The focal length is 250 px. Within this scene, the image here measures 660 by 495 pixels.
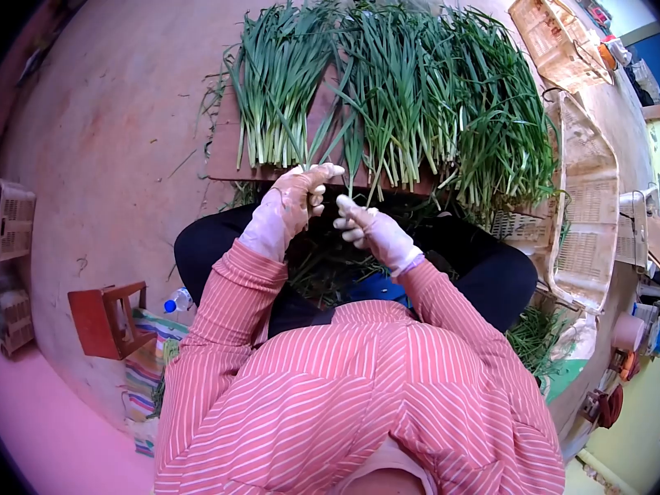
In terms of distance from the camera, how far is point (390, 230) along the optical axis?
1.245 ft

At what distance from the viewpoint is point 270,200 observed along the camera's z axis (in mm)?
307

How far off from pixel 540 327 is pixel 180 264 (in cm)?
133.0

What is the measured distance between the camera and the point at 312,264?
0.738 meters

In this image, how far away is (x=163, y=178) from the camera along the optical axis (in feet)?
2.508

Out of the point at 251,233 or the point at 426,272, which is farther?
the point at 426,272

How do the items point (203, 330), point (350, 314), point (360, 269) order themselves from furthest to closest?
point (360, 269) → point (350, 314) → point (203, 330)

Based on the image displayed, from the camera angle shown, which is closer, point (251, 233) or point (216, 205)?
point (251, 233)

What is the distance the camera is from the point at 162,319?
818 mm

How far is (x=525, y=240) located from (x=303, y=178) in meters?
0.668

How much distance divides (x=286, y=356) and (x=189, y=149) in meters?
0.846

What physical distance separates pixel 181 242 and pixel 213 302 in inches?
4.58

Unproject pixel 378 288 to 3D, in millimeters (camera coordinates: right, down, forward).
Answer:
(120, 103, 622)

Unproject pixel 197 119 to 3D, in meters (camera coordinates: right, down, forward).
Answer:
(-0.496, -0.471, 0.756)

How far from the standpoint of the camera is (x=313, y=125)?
1.382 feet

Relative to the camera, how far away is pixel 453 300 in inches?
12.85

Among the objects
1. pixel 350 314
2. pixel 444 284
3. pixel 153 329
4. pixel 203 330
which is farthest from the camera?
pixel 153 329

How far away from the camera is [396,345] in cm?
21.8

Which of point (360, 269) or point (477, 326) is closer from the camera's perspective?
point (477, 326)

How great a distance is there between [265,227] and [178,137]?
2.526 ft

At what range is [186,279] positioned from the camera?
1.115 feet

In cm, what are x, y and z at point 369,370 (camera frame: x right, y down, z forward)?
(3.3, 10.4, 19.5)

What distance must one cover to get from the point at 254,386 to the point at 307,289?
1.926 feet
